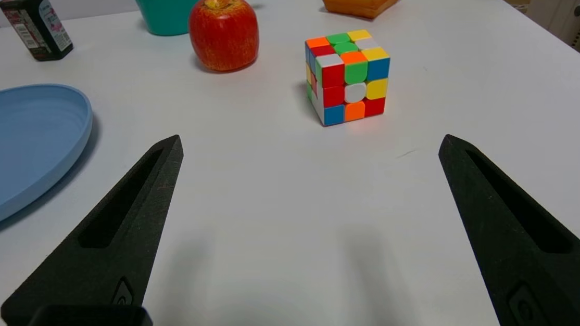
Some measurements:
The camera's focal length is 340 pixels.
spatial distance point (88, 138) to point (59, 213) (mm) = 71
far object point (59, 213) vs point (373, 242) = point (59, 213)
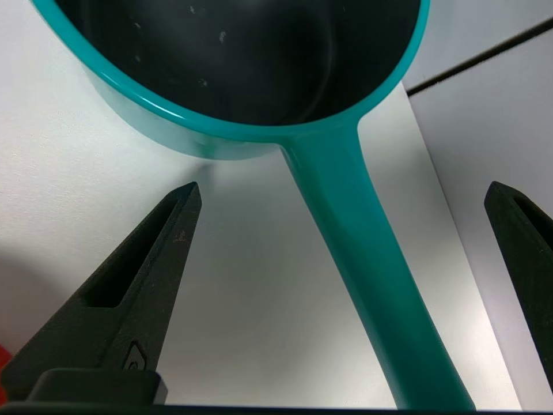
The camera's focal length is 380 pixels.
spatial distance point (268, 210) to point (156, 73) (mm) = 72
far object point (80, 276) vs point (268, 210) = point (268, 210)
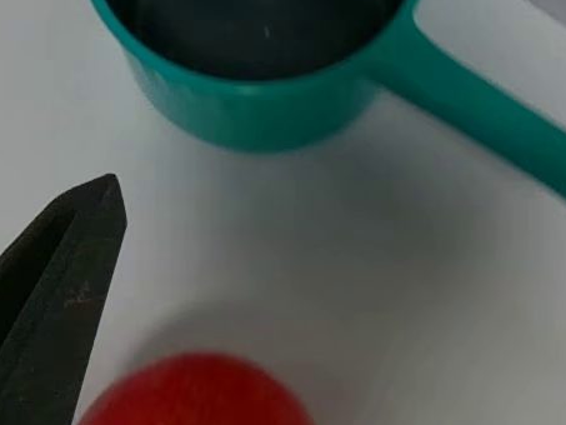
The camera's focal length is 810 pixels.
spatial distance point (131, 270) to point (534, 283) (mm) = 150
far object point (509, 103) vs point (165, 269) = point (165, 269)
